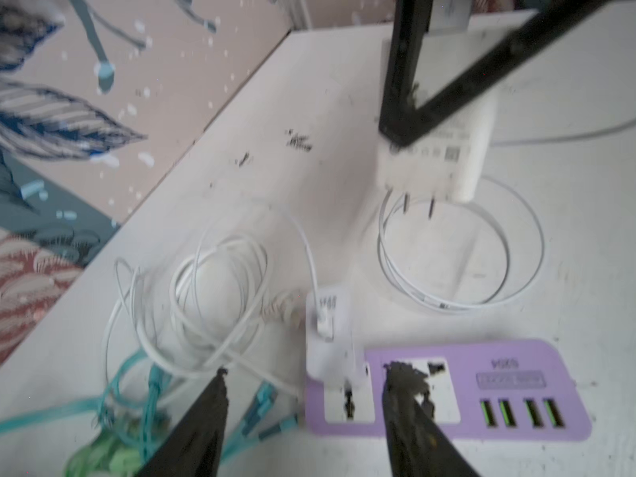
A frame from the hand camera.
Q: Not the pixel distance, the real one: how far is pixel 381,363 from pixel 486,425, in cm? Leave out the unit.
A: 6.3
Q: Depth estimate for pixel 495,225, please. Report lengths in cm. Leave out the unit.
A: 24.8
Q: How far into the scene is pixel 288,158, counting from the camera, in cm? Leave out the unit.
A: 37.8
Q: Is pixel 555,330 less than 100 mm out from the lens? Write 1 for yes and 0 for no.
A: 0
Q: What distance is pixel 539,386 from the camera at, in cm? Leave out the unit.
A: 16.4
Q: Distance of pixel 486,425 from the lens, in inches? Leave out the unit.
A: 6.4
